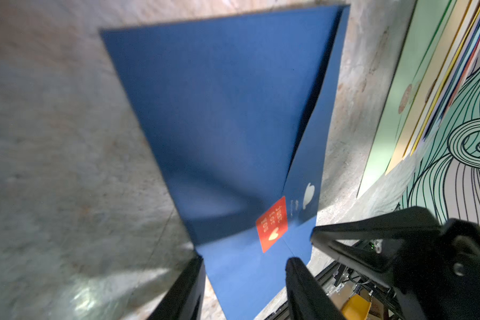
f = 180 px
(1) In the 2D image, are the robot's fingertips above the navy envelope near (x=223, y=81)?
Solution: no
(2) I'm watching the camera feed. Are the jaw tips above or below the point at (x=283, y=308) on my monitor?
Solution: above
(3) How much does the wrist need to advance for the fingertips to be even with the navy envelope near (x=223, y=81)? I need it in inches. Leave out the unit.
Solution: 0.4
